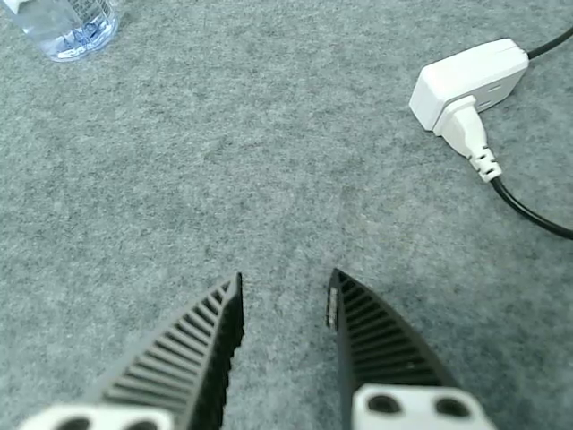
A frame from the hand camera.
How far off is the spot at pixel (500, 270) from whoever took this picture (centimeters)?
18.2 centimeters
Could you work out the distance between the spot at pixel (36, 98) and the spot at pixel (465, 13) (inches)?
10.9 inches
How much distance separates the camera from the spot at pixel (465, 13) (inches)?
9.5 inches
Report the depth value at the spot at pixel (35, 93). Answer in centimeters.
27.6 centimeters
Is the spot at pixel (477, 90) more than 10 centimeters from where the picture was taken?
yep
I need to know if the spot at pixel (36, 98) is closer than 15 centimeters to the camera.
nope
